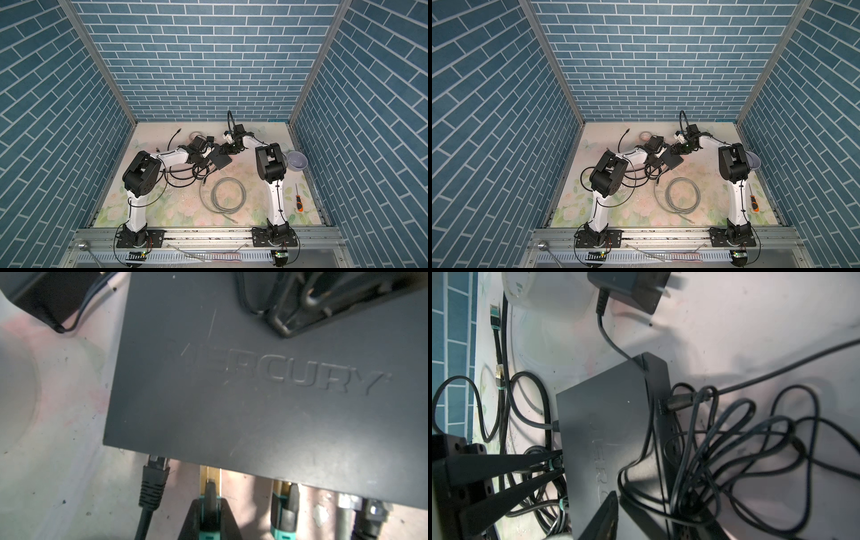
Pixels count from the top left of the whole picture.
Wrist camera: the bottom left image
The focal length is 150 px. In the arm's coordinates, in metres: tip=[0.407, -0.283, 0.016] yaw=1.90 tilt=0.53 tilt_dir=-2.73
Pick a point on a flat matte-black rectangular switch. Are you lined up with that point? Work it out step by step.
Flat matte-black rectangular switch: at (255, 411)
Where the gripper would land: (207, 503)
Error right in the image ≈ 0.025 m
Error up in the image ≈ 0.052 m
Image right, in the arm's axes = (cos(yaw), sin(yaw)) = (cos(1.90), sin(1.90)) = (-0.323, 0.946)
Image up, in the arm's axes = (-sin(yaw), cos(yaw)) = (-0.946, -0.323)
Move = error right * image right + error up * image up = 0.025 * (-0.323, 0.946) + 0.052 * (-0.946, -0.323) = (-0.057, 0.007) m
Target = tip + move = (0.407, -0.283) + (-0.057, 0.007) = (0.350, -0.276) m
Distance to move = sqrt((-0.057)^2 + 0.007^2) = 0.057 m
Lined up (within 0.02 m)? 0.057 >= 0.02, so no
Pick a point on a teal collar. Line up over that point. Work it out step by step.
Teal collar: at (216, 503)
Where the gripper would land: (207, 503)
Error right in the image ≈ 0.005 m
Error up in the image ≈ 0.007 m
Image right, in the arm's axes = (cos(yaw), sin(yaw)) = (cos(1.90), sin(1.90)) = (-0.323, 0.946)
Image up, in the arm's axes = (-sin(yaw), cos(yaw)) = (-0.946, -0.323)
Move = error right * image right + error up * image up = 0.005 * (-0.323, 0.946) + 0.007 * (-0.946, -0.323) = (-0.008, 0.002) m
Target = tip + move = (0.407, -0.283) + (-0.008, 0.002) = (0.399, -0.281) m
Distance to move = sqrt((-0.008)^2 + 0.002^2) = 0.008 m
Lined up already (within 0.02 m)? 0.008 < 0.02, so yes
